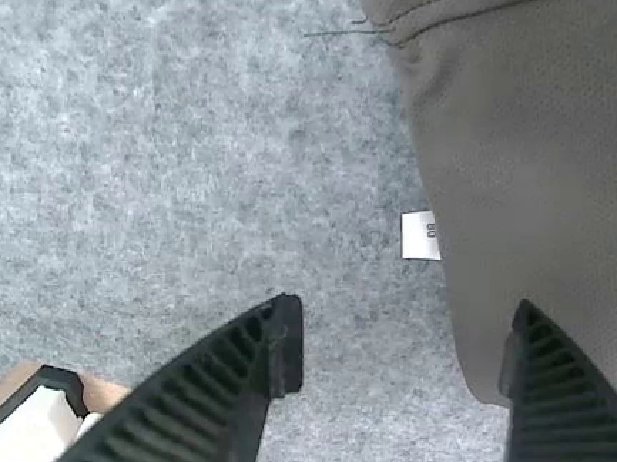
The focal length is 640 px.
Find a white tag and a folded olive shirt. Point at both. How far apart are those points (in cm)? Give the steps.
White tag: pixel (421, 235), depth ≈ 19.5 cm
Folded olive shirt: pixel (560, 151), depth ≈ 17.0 cm
Difference across the image ≈ 4.1 cm
Depth difference = 19.5 - 17.0 = 2.5 cm
Distance = sqrt(difference across the image^2 + depth difference^2) = sqrt(4.1^2 + 2.5^2) = 4.8 cm
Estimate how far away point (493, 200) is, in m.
0.18
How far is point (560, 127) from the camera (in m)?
0.17
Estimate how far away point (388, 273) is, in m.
0.23
